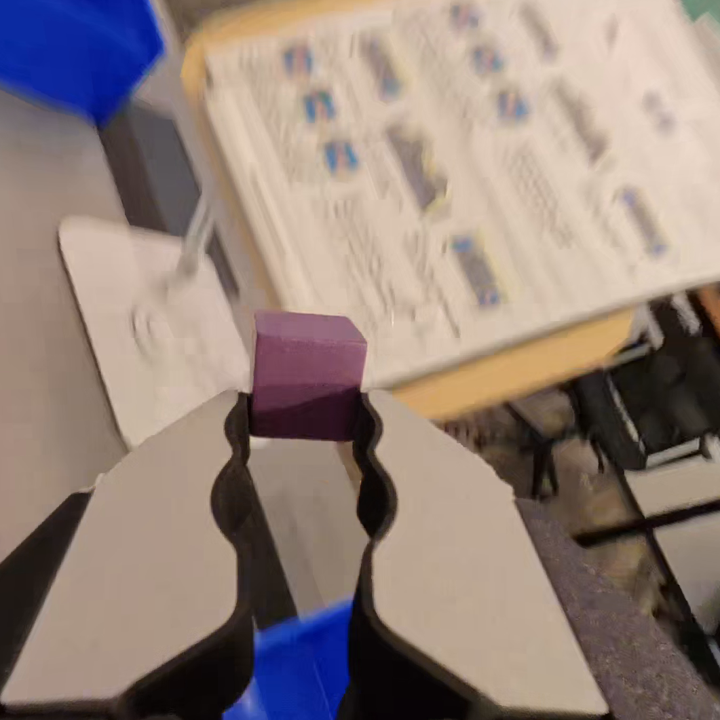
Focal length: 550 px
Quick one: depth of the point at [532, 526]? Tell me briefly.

The point at [532, 526] is at a depth of 8.8 cm.

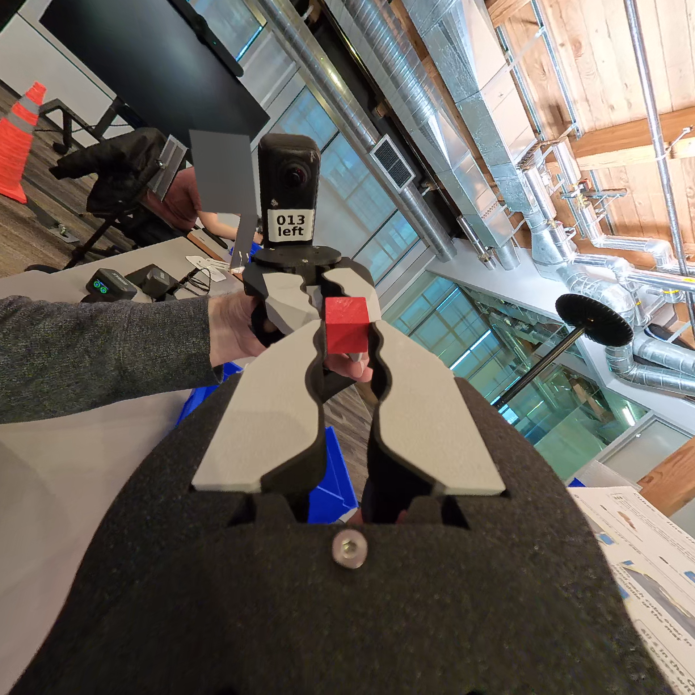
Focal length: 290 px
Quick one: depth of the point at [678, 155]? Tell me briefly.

The point at [678, 155] is at a depth of 186.7 cm.

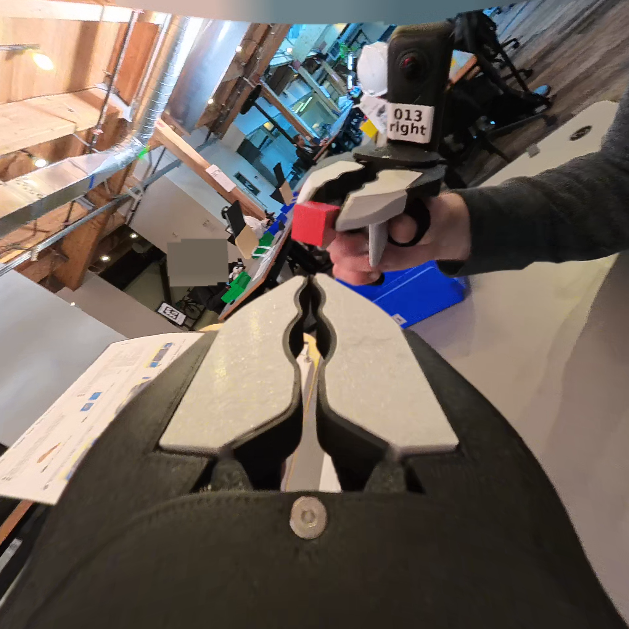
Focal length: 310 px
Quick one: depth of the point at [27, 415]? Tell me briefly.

The point at [27, 415] is at a depth of 341.1 cm.

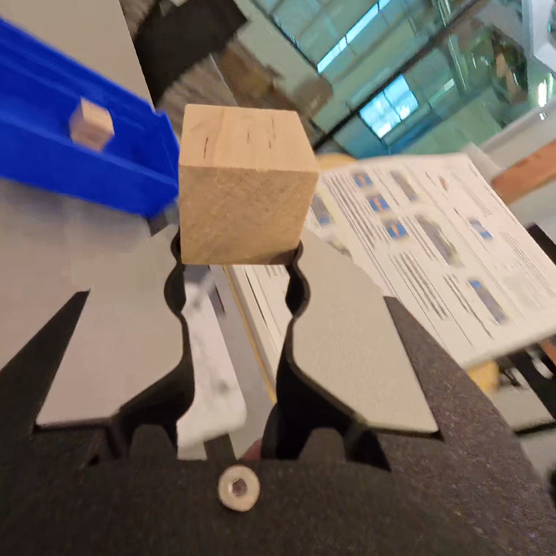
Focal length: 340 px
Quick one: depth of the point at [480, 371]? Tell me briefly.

The point at [480, 371] is at a depth of 37.8 cm.

